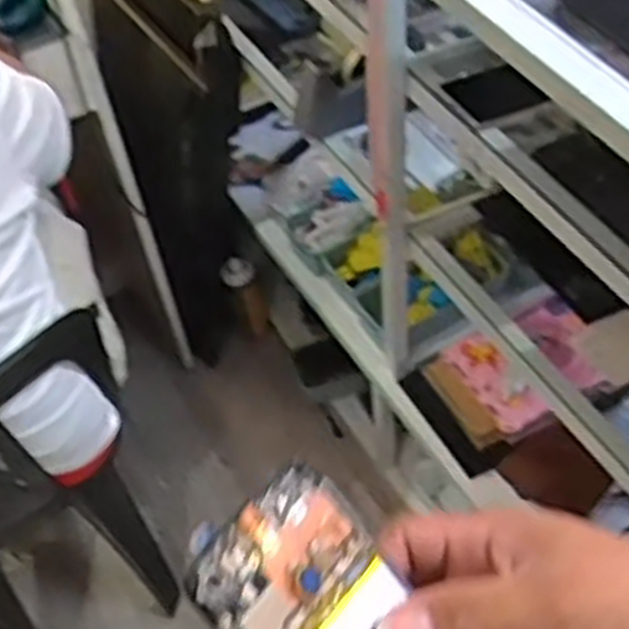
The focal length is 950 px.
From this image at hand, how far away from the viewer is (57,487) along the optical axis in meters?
1.217

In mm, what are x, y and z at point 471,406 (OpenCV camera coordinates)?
(227, 134, 1369)

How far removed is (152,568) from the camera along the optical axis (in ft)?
4.753

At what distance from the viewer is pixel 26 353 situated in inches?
40.96

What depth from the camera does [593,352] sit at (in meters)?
1.116

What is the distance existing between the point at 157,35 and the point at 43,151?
1.749ft

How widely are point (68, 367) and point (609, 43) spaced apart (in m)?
0.692

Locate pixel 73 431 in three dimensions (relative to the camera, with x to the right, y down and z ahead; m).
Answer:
(-0.295, 0.144, 1.157)

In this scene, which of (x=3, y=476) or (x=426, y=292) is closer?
(x=3, y=476)

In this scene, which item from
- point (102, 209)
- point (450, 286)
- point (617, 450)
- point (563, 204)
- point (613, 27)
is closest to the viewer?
point (613, 27)

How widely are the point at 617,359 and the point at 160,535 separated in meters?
0.875

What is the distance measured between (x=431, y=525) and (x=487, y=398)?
0.973 m

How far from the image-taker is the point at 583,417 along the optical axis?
1.060 metres

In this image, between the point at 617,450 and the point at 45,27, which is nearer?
the point at 617,450

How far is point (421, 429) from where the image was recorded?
1417mm

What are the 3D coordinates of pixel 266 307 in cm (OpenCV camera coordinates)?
(-9.0, -1.2, 179.9)

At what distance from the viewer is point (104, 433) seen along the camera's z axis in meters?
1.205

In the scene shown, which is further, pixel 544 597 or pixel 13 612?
pixel 13 612

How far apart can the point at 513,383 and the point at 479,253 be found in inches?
10.59

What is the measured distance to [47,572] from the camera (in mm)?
1622

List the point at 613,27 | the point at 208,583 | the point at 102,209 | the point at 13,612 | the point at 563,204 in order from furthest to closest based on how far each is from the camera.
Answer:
1. the point at 102,209
2. the point at 13,612
3. the point at 563,204
4. the point at 613,27
5. the point at 208,583

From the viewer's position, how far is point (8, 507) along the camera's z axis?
1179 mm

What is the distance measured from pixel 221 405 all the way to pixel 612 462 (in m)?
0.914
